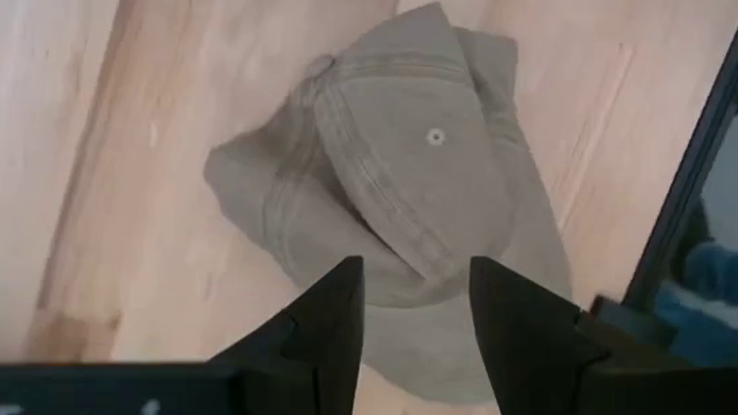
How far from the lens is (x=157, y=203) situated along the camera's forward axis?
247 mm

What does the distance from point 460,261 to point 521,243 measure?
0.06 meters

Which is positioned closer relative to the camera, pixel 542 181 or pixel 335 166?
pixel 335 166

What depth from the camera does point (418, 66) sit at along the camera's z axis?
0.20 metres

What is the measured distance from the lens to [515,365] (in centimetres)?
7.9

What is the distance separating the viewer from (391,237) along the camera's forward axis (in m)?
0.20

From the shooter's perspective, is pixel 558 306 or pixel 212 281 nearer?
pixel 558 306

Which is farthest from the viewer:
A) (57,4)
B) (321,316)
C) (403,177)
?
(57,4)

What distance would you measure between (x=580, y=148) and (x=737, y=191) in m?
0.14

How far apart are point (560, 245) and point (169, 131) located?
23.7cm

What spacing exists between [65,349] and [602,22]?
36.7 cm

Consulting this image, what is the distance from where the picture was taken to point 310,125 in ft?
0.76

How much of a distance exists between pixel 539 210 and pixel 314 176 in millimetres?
136

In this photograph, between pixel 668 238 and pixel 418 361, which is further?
pixel 668 238

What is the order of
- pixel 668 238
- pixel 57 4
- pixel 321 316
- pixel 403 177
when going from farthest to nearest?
1. pixel 668 238
2. pixel 57 4
3. pixel 403 177
4. pixel 321 316

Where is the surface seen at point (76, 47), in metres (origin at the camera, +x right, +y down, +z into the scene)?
(-0.154, -0.084, 0.232)

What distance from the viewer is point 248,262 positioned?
0.26m

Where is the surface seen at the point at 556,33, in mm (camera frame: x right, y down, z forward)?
(109, -102, 250)

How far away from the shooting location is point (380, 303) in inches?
8.43

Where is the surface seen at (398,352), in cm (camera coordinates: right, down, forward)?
(1.6, 7.7, 23.3)

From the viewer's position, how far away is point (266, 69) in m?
0.24

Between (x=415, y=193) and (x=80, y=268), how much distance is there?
0.20 metres

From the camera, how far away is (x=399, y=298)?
21.1 centimetres
